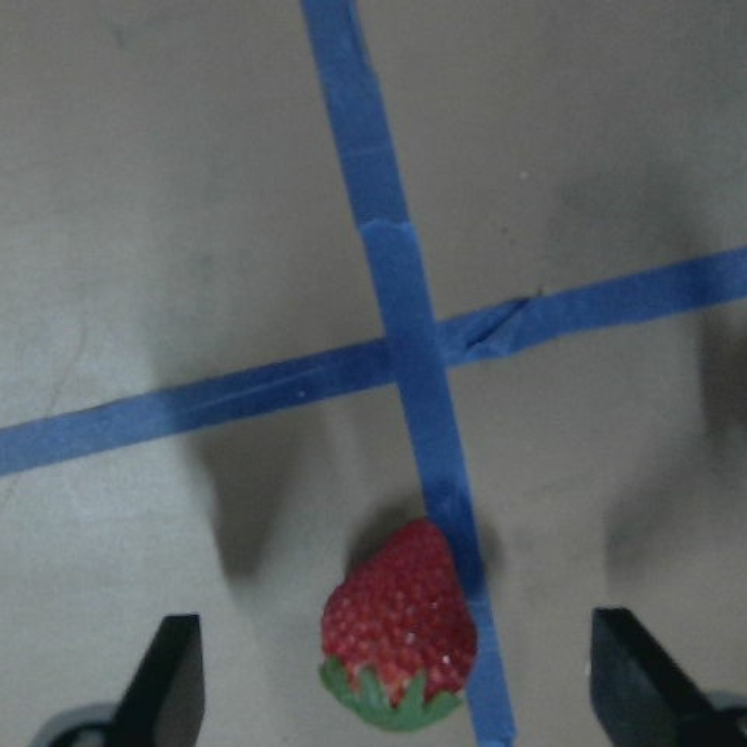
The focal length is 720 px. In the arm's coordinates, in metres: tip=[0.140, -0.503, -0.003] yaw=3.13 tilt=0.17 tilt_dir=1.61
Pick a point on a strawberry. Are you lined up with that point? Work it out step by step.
Strawberry: at (400, 638)
Going straight down, the gripper lands at: (393, 636)
Gap right in the image ~ 0.000 m
Gap up in the image ~ 0.015 m
Image right, in the arm's axes = (cos(yaw), sin(yaw)) = (cos(3.13), sin(3.13)) = (-1.000, 0.012)
Image up, in the arm's axes = (-sin(yaw), cos(yaw)) = (-0.012, -1.000)
Move = gap right * image right + gap up * image up = 0.000 * (-1.000, 0.012) + 0.015 * (-0.012, -1.000) = (0.000, -0.015) m
Target = tip + move = (0.140, -0.503) + (0.000, -0.015) = (0.140, -0.518) m
Length of the move = sqrt(0.000**2 + (-0.015)**2) = 0.015 m
Lined up (within 0.02 m)? 0.015 < 0.02, so yes
